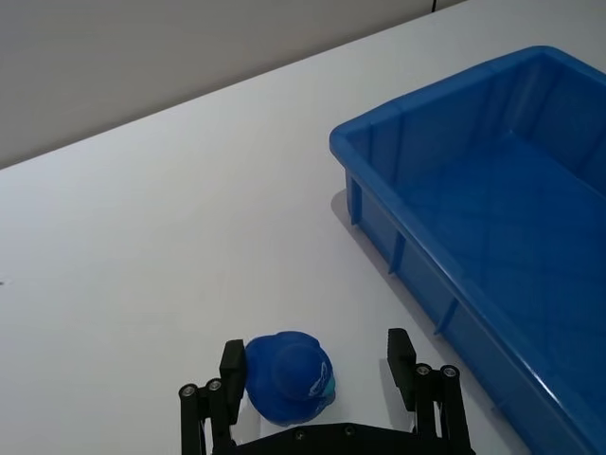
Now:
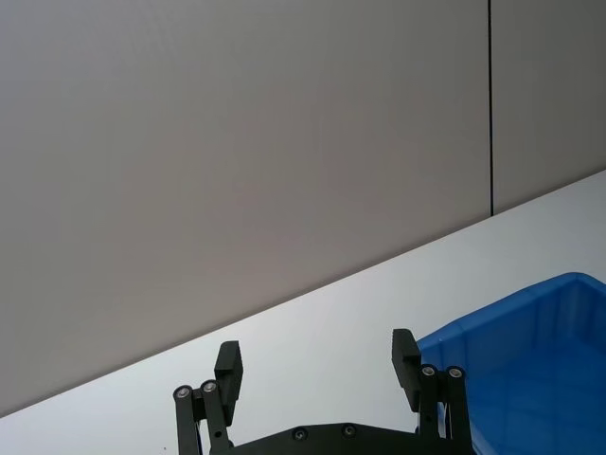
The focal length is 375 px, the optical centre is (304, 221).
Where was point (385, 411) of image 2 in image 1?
[296, 222]
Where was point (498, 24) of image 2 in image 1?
out of view
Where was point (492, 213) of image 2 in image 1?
[434, 9]
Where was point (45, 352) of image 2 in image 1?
out of view
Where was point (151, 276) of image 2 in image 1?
out of view
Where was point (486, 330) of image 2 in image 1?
[429, 113]
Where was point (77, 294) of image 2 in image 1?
out of view
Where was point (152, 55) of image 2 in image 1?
out of view
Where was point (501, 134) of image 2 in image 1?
out of view
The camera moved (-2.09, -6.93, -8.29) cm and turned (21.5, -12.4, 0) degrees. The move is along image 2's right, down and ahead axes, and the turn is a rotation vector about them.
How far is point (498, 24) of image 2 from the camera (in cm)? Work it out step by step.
In image 1: out of view, so can't triangulate
Depth ≈ 42.7 cm
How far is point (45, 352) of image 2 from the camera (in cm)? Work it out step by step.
In image 1: out of view, so can't triangulate
Depth ≈ 40.1 cm
